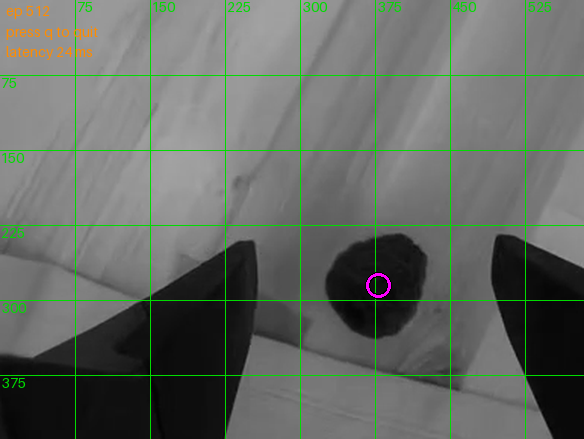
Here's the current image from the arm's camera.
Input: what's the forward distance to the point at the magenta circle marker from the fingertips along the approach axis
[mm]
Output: 5mm
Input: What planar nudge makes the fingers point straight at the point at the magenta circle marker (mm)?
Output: 2mm right, 10mm down
